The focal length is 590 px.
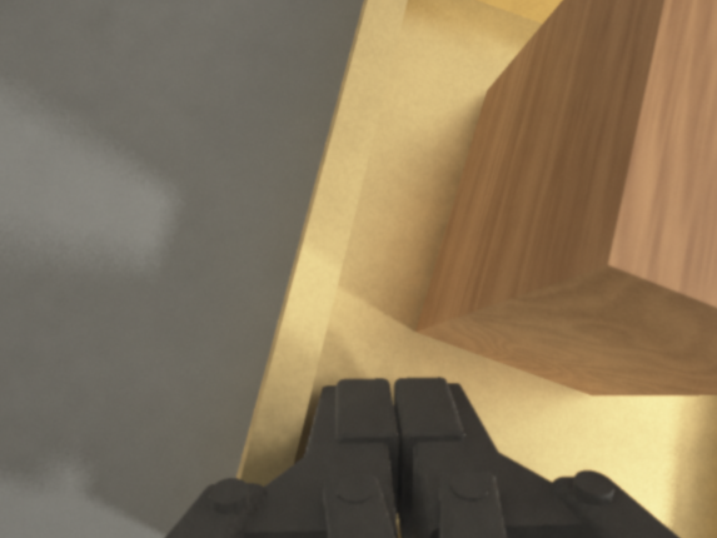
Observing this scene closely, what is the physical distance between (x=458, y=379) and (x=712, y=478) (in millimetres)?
57

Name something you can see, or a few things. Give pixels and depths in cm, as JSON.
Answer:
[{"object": "block", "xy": [613, 194], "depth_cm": 6.0}]

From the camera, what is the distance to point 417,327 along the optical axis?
0.376ft

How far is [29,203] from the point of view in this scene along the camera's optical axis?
10.8 cm

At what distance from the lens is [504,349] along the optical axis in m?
0.10

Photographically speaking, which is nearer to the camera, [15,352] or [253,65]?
[15,352]

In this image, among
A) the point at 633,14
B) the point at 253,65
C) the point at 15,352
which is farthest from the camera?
the point at 253,65

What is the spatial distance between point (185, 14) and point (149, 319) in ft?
0.21

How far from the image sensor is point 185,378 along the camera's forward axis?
10.7 cm

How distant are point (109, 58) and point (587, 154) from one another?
0.09 m

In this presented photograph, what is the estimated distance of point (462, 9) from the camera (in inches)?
5.21

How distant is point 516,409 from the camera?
11.6cm

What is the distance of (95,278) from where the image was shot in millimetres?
107

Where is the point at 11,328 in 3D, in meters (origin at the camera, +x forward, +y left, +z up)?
(0.103, 0.060, -0.010)

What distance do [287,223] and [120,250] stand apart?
0.03 m

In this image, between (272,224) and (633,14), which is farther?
(272,224)

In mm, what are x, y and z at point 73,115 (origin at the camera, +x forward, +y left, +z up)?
(113, 54, 29)

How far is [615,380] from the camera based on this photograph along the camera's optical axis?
3.97 inches
